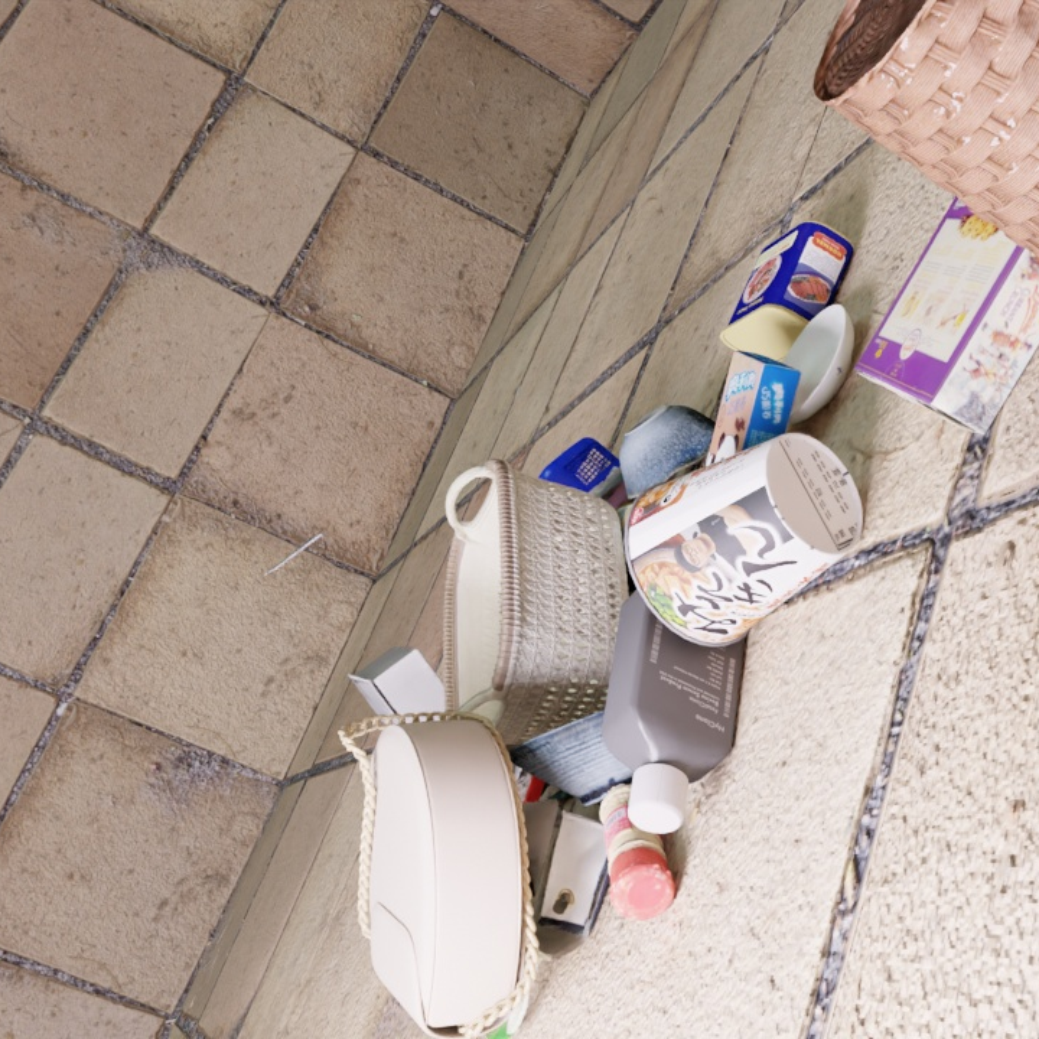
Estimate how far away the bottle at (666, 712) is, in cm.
89.8
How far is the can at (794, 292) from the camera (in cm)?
113.6
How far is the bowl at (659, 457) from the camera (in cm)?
120.7
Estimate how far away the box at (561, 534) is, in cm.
132.8
